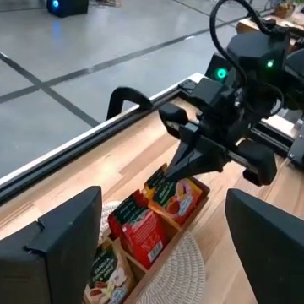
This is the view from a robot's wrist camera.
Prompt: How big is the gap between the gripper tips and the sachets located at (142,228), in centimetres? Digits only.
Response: 24

